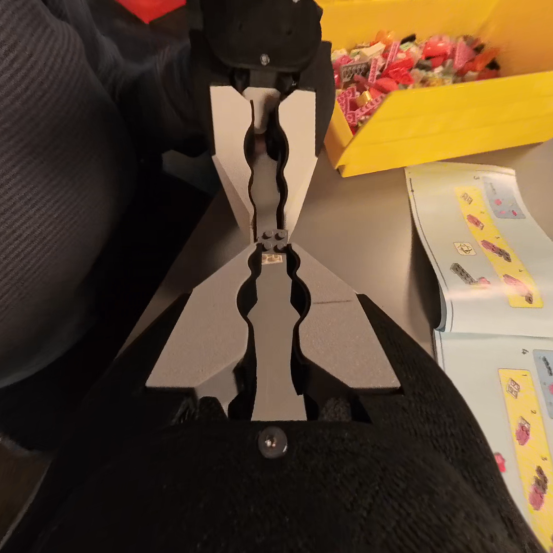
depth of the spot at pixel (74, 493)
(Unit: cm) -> 4.8 centimetres
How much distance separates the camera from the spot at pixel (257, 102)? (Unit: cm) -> 17.1 centimetres
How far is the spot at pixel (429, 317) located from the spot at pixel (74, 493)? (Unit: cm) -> 25.2 centimetres
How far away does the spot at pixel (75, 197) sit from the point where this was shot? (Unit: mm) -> 210 millimetres
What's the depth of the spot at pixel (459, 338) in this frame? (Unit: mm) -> 222 millimetres
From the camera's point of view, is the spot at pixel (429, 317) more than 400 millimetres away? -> no
